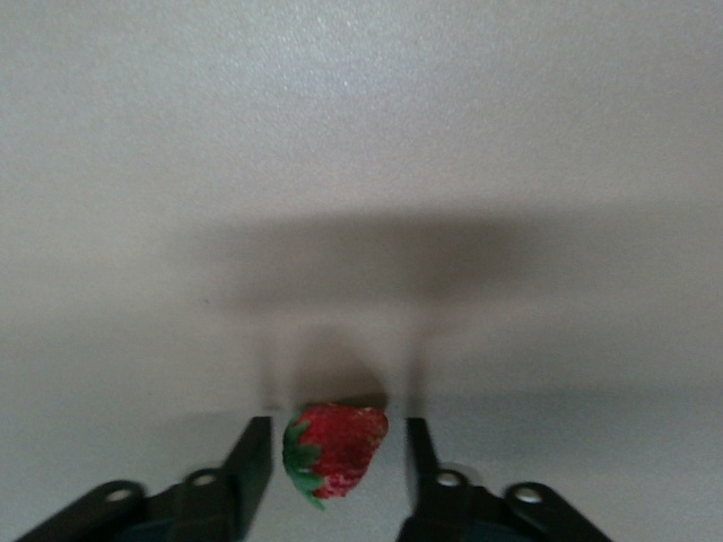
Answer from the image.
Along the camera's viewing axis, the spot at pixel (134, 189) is 140 mm out.
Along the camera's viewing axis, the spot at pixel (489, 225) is 137 mm out.
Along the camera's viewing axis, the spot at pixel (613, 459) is 158 mm out.
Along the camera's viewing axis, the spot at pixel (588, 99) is 126 mm out.
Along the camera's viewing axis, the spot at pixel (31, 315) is 154 mm out.
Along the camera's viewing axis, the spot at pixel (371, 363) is 152 mm out.
